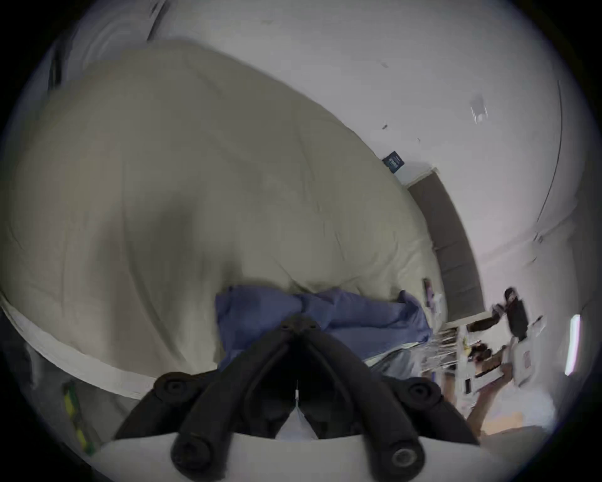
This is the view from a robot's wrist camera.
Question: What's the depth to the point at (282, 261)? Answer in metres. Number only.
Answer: 0.242

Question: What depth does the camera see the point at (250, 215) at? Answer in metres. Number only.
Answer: 0.232

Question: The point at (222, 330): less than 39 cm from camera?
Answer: yes

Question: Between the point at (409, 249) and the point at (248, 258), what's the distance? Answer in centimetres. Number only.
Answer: 74.3

